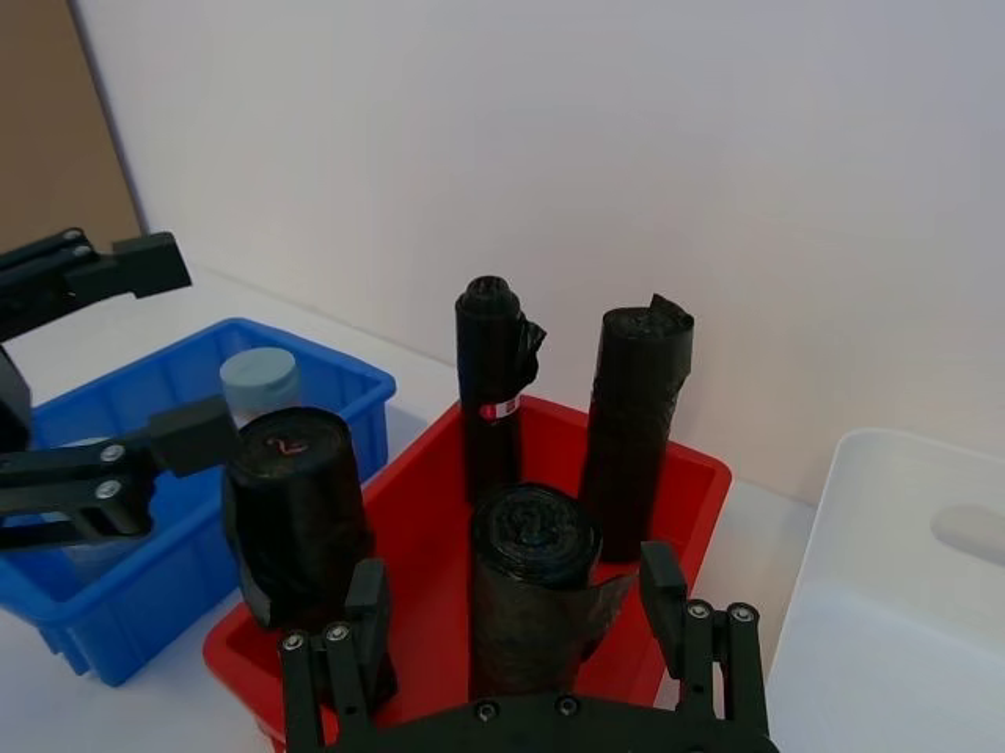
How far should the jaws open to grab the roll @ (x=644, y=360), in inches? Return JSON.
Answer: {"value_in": 1.7}
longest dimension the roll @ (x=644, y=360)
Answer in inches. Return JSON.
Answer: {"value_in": 6.5}
